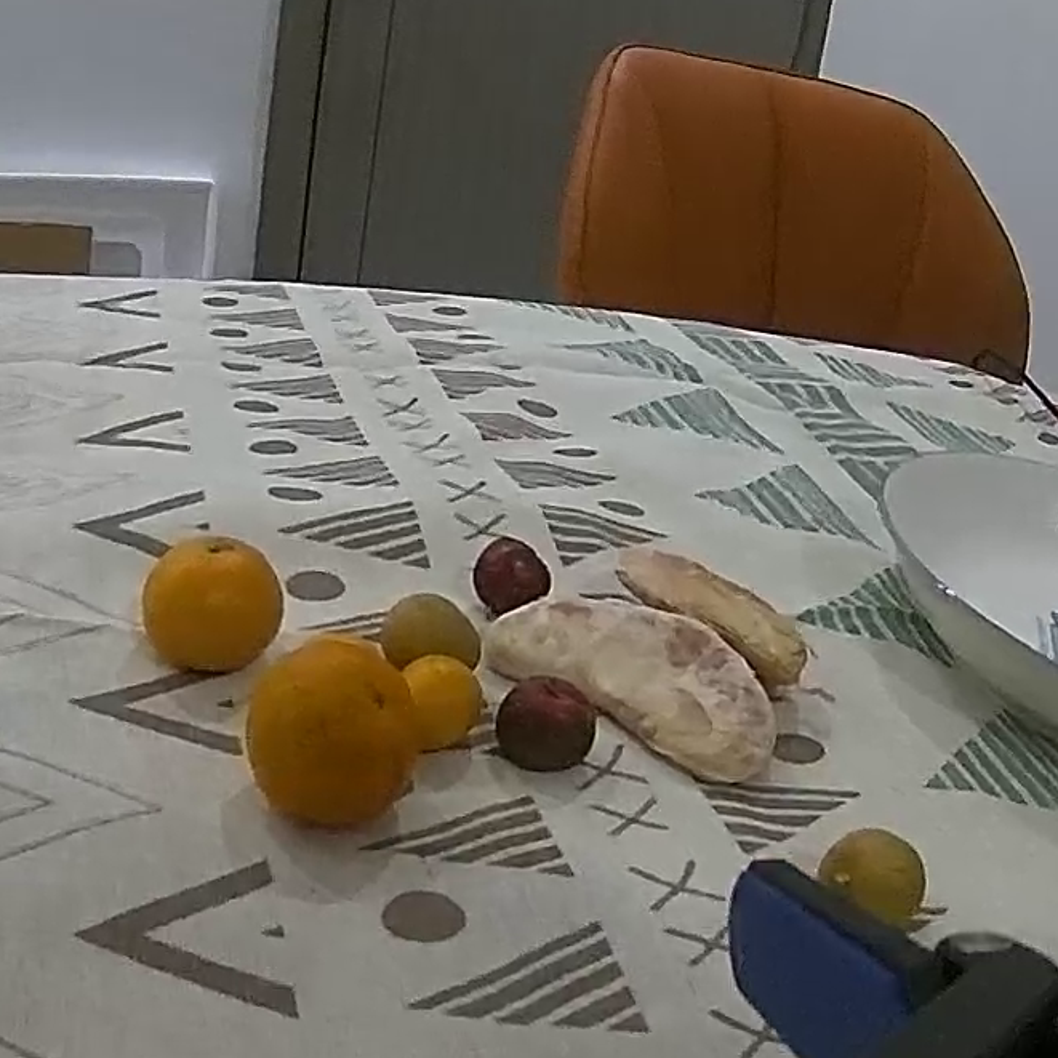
- If you reflected this image in a mirror held along its bottom edge, would the reflection show the large orange located at (327, 729) to the left or right of the dark red fruit located at (512, 577)?
- Left
- To reach the dark red fruit located at (512, 577) starting at the large orange located at (327, 729), which would be the wrong way to move in the image, right or left?
- Left
- Were the photo printed and hung upside down on a wall, which of the small orange located at (210, 591) or the yellow-green fruit located at (868, 865) would be seen nearer the floor?
- The small orange
- Ranked by vertical place in the image, with rank 1 nearest the top edge, which of the yellow-green fruit located at (868, 865) or the dark red fruit located at (512, 577) has the higher-numbered rank?
- The yellow-green fruit
- Of two statements, 'the yellow-green fruit located at (868, 865) is left of the centre' and 'the yellow-green fruit located at (868, 865) is right of the centre', which is true, the first or the second?
- The second
